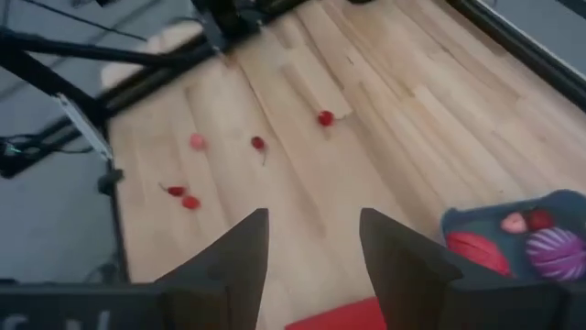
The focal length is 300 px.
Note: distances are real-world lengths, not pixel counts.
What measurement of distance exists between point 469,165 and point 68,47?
70.6cm

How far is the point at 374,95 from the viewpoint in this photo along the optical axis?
19.84 inches

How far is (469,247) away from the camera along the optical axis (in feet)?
1.10

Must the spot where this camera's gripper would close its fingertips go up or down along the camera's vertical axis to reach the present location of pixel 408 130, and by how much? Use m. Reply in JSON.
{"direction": "up", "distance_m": 0.076}

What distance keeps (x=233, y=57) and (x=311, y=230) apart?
0.42m

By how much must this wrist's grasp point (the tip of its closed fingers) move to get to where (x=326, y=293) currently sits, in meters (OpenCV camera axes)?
(0.038, 0.154, 0.295)

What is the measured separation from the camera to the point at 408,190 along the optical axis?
0.43 metres

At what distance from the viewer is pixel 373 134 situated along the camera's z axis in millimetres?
477

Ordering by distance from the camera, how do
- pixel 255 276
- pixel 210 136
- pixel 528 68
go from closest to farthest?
pixel 255 276 < pixel 528 68 < pixel 210 136

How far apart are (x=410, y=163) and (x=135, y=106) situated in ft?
1.96

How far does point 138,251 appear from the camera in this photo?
0.52 metres

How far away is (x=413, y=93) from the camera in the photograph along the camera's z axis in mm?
484

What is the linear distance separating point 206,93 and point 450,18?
48.4 cm

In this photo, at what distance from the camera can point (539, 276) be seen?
13.26 inches

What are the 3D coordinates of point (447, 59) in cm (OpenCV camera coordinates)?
(26.1, -18.0, 49.1)

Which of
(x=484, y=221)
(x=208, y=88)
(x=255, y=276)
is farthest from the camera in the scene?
(x=208, y=88)

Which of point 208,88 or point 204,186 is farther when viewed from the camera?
point 208,88

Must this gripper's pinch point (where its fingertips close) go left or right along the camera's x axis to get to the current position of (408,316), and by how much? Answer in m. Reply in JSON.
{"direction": "right", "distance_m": 0.019}

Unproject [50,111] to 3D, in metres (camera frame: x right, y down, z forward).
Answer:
(-0.609, -0.143, 0.747)

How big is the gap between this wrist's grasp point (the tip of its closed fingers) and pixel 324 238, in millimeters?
338

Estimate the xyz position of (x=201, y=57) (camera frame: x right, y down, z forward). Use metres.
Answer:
(-0.197, -0.245, 0.659)

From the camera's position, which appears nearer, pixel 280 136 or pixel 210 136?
pixel 280 136

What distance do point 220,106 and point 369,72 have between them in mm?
294

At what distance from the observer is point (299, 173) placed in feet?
1.60

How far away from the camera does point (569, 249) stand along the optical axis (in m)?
0.31

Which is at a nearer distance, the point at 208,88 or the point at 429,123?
the point at 429,123

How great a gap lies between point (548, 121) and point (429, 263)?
1.576ft
